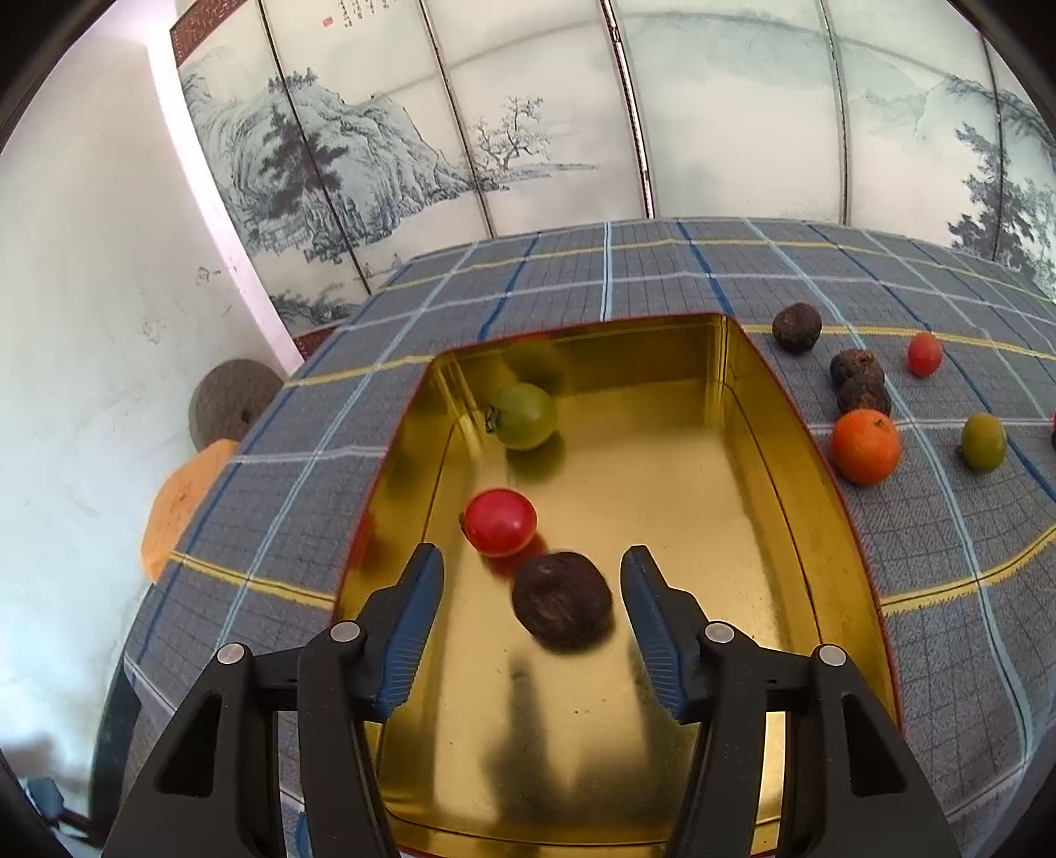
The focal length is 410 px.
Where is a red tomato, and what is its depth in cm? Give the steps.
Location: (499, 521)
Opposite edges: (468, 540), (533, 504)
Span in the image = sqrt((533 - 468)^2 + (540 - 504)^2) = 74 px
Actual span ≈ 3.1 cm
Depth = focal length * actual span / span in the image = 410 * 3.1 / 74 = 17.2 cm
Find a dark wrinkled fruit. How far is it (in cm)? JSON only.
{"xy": [560, 610], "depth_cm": 13.6}
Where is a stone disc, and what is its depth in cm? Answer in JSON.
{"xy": [231, 402], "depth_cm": 119.6}
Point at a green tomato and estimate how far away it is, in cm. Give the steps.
Location: (526, 415)
Opposite edges: (496, 391), (547, 440)
Span in the image = sqrt((547 - 496)^2 + (440 - 391)^2) = 71 px
Actual span ≈ 3.8 cm
Depth = focal length * actual span / span in the image = 410 * 3.8 / 71 = 21.9 cm
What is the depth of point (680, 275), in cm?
35.0
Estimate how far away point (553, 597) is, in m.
0.138
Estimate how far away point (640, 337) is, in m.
0.214
